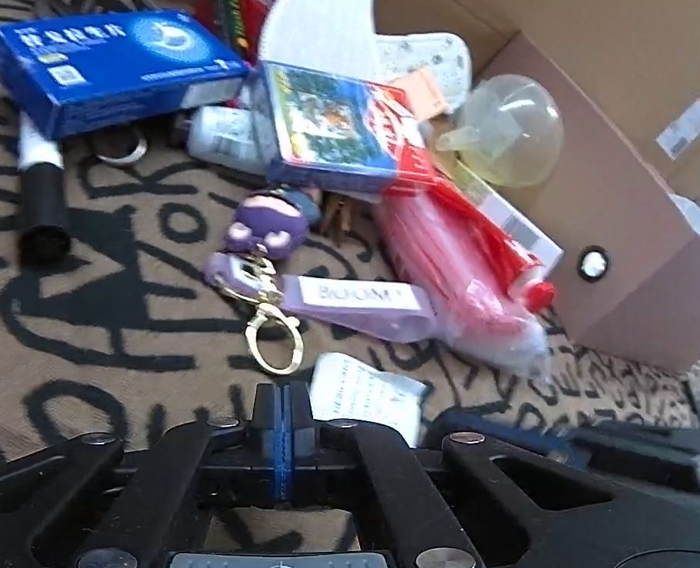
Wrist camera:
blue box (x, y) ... (115, 67)
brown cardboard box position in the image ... (630, 214)
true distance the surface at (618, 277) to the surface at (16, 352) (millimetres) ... 361
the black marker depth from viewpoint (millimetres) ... 166
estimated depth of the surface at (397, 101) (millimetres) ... 295
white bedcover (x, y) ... Not in frame
